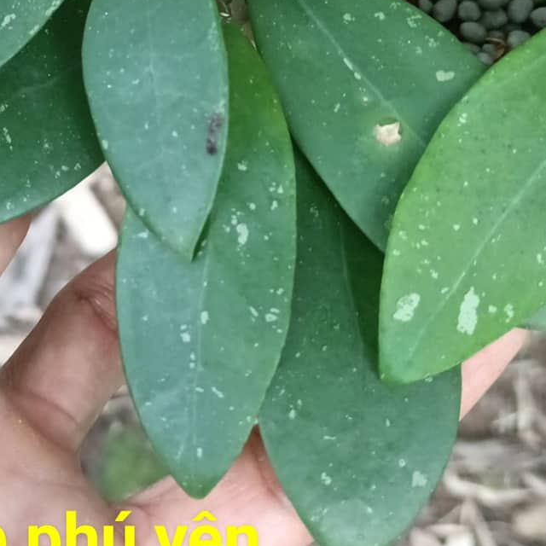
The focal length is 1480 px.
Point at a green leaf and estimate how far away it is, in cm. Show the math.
Pixel: (216, 295)
Edge pixels: (177, 481), (255, 52)
Size in pixels = sqrt((255 - 177)^2 + (481 - 52)^2) = 436 px
Physical size ≈ 7.0 cm
Distance = focal length * physical size / size in pixels = 1480 * 7.0 / 436 = 23.8 cm
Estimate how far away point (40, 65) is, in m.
0.262
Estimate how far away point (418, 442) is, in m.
0.250
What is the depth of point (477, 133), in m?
0.237
